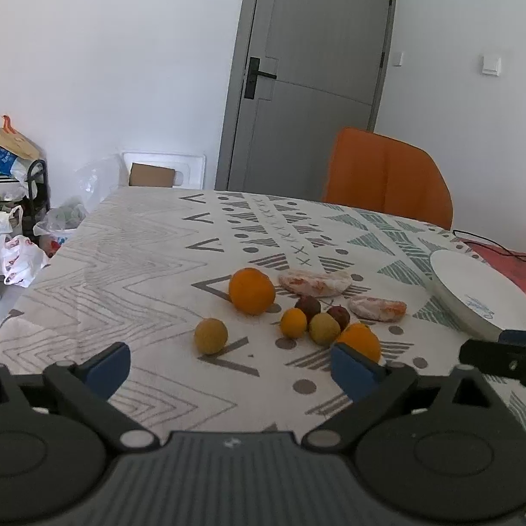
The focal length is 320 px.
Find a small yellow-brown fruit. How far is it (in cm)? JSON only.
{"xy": [293, 325], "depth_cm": 25.7}
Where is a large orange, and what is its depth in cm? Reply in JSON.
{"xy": [252, 290], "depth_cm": 26.8}
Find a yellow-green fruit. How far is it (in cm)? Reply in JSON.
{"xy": [323, 329], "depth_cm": 25.2}
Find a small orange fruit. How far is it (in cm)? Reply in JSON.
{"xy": [357, 336], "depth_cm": 22.7}
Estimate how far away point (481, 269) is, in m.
0.386
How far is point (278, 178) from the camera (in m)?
1.739
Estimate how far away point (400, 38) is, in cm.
124.1
